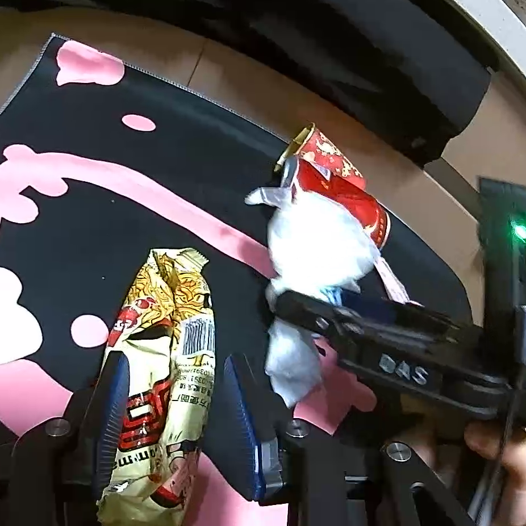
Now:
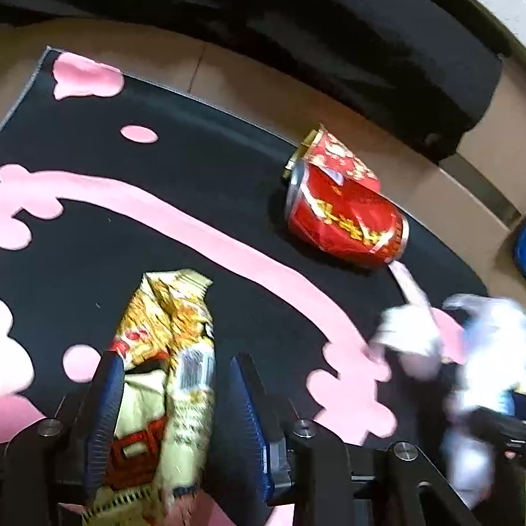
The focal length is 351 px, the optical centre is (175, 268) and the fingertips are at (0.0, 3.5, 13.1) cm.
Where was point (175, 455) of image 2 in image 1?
[181, 413]
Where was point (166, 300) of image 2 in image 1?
[169, 273]
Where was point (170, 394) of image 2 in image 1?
[174, 359]
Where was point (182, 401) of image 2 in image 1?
[185, 364]
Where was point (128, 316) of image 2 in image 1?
[136, 286]
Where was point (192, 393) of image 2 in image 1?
[195, 357]
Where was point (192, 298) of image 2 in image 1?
[195, 272]
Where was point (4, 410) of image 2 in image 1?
[13, 374]
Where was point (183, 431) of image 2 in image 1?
[188, 391]
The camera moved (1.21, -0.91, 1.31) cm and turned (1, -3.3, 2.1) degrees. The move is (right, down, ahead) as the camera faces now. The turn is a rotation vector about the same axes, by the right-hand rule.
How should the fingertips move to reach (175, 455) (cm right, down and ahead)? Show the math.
Same point in image 1: (181, 413)
Lens distortion: too large to triangulate
Depth ≈ 11.3 cm
Right of the camera ≈ 0.0 cm
Down from the camera ≈ 6.7 cm
Offset = (right, down, depth) − fingertips = (0.0, 6.7, 11.3) − (0.0, 3.5, 13.1) = (0.0, 3.2, -1.8) cm
Would the fingertips close on that exact spot? no
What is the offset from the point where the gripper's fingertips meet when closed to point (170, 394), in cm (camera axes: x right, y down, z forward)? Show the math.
Same point in image 1: (174, 359)
Lens distortion: too large to triangulate
Depth ≈ 13.0 cm
Right of the camera ≈ -0.2 cm
Down from the camera ≈ 4.9 cm
Offset = (right, down, depth) − fingertips = (-0.2, 4.9, 13.0) − (0.0, 3.5, 13.1) = (-0.2, 1.4, -0.1) cm
Would the fingertips close on that exact spot? maybe
